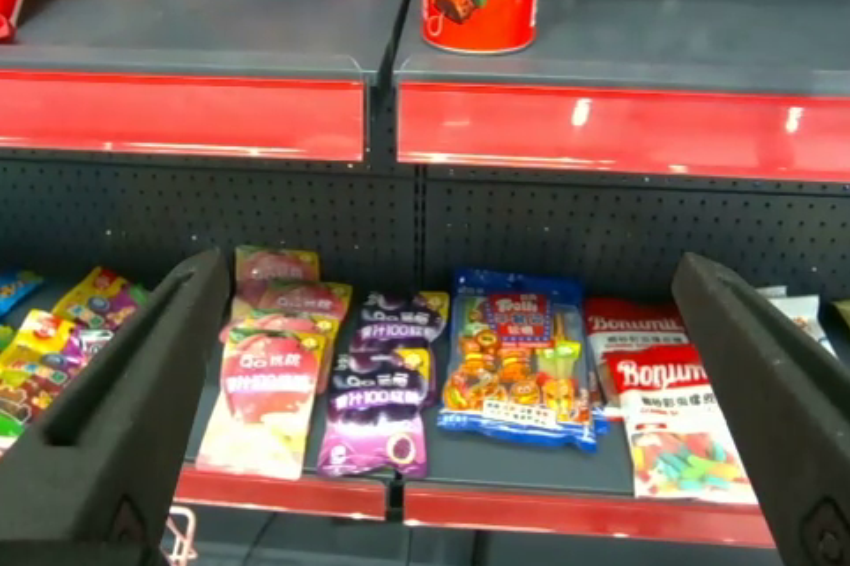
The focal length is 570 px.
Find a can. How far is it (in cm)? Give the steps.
Pixel: (480, 2)
Opposite edges: (424, 12), (535, 12)
Span in the image = 535 - 424 = 111 px
True span ~ 6.0 cm
Depth = focal length * true span / span in the image = 570 * 6.0 / 111 = 30.8 cm
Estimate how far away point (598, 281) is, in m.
0.759
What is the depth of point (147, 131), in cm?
29.8
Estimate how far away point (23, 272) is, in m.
0.789
